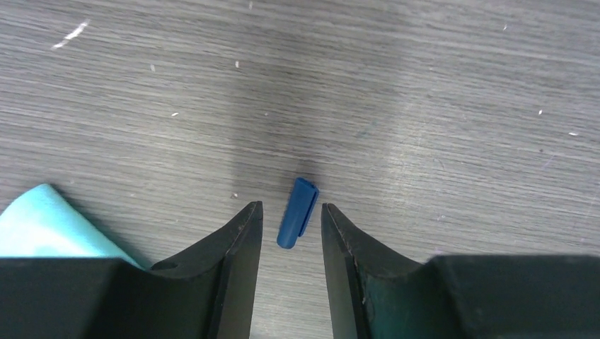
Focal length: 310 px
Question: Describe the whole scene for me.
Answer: The camera looks down at a worn gray surface with a wood-like grain and a few pale marks. Two dark gripper fingers reach in from the bottom, with a small dark blue piece lying near their tips. Part of a light teal object shows at the lower left.

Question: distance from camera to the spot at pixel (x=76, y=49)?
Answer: 151 mm

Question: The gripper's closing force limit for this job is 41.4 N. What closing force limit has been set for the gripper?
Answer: The closing force limit is 41.4 N.

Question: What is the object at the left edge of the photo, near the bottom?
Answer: A light teal object, partly in view

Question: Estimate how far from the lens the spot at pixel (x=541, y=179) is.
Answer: 163 mm

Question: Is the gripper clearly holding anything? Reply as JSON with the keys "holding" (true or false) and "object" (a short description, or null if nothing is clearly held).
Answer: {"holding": false, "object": null}

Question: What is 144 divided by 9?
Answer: 144 divided by 9 is 16.

